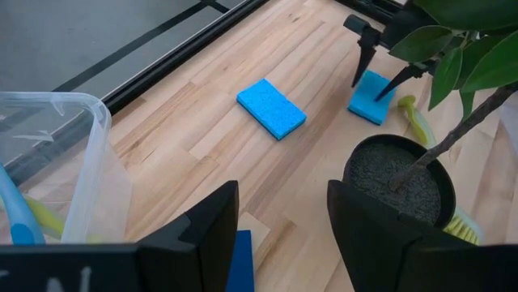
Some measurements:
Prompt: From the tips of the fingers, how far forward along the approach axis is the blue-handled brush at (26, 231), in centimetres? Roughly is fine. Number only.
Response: 10

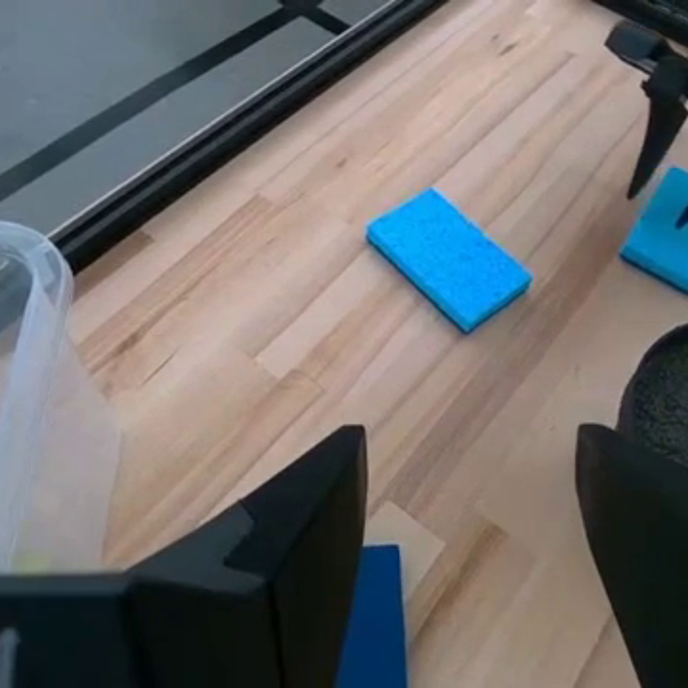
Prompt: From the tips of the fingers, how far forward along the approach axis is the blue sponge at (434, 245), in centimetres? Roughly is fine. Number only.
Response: 33

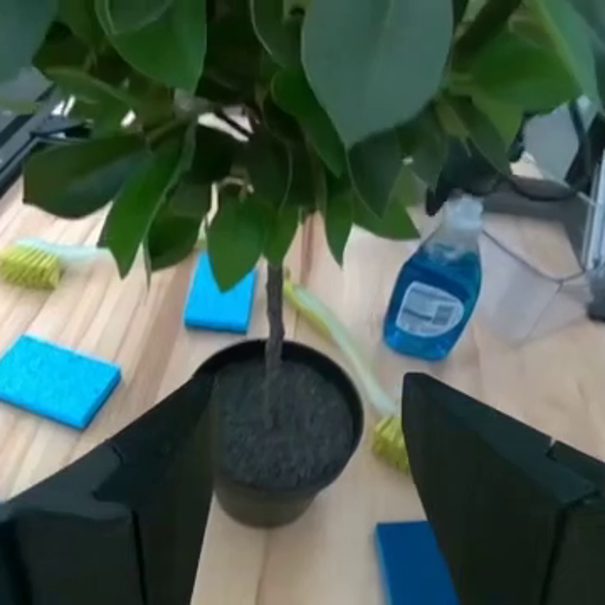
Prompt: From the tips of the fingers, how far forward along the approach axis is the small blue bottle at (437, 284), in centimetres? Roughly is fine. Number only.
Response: 35

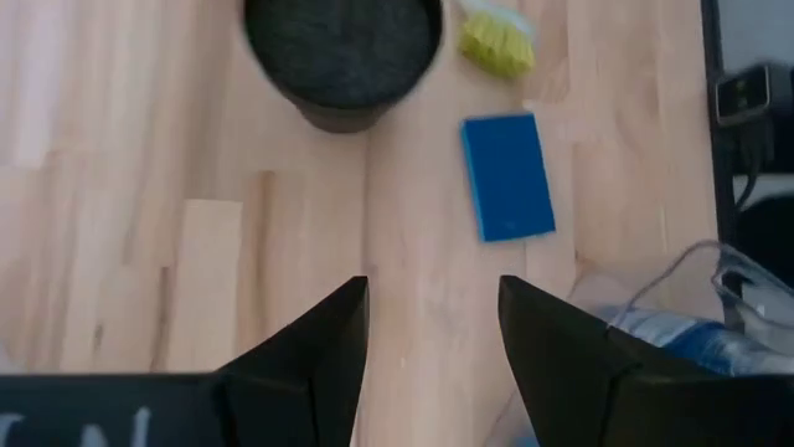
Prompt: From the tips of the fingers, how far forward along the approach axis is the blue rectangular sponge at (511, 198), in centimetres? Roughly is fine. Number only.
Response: 22

